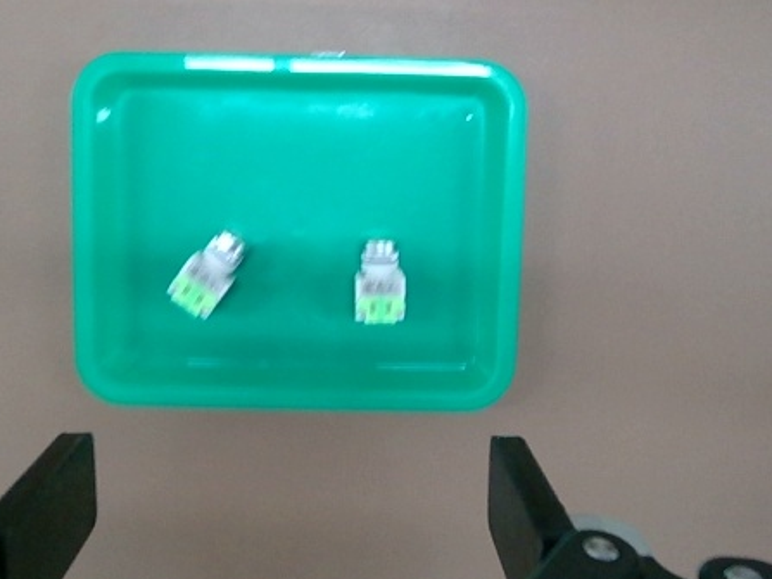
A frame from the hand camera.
Prompt: Determine the physical width of the green tray at pixel (310, 156).
Response: approx. 32.9 cm

Prompt: Find the distance between the green tray at pixel (310, 156) and the camera.
Response: approx. 51.5 cm

